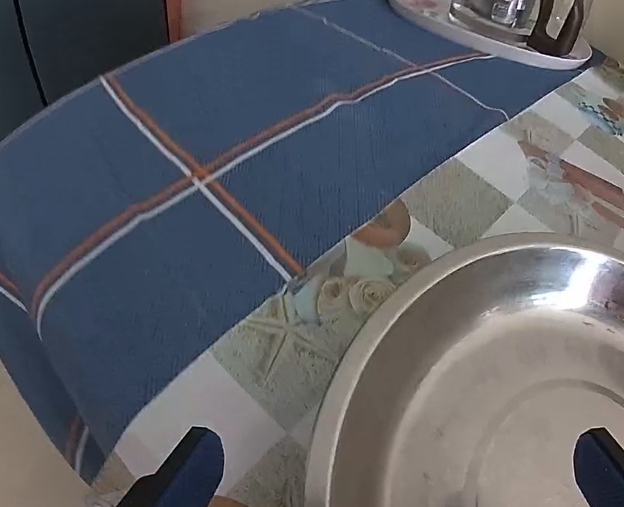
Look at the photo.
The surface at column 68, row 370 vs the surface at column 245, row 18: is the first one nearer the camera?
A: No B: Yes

B

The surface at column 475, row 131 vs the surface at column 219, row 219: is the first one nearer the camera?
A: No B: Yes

A

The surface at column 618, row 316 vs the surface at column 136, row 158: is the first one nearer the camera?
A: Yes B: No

A

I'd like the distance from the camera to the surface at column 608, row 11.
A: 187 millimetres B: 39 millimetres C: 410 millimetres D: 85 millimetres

C

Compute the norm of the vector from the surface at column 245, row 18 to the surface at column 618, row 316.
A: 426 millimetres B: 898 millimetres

A

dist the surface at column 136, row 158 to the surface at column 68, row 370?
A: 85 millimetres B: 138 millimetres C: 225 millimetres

B

